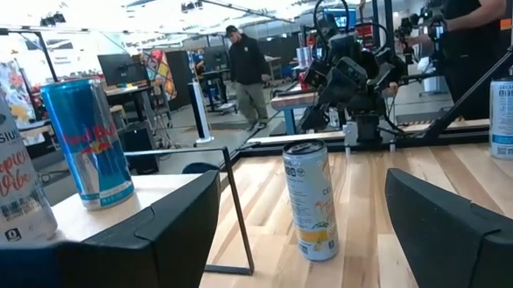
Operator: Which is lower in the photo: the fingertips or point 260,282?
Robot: Point 260,282.
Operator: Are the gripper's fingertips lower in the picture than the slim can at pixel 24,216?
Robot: No.
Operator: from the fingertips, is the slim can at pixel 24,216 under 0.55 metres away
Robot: Yes.
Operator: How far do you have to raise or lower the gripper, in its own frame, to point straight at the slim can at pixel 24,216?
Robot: 0.090 metres down.
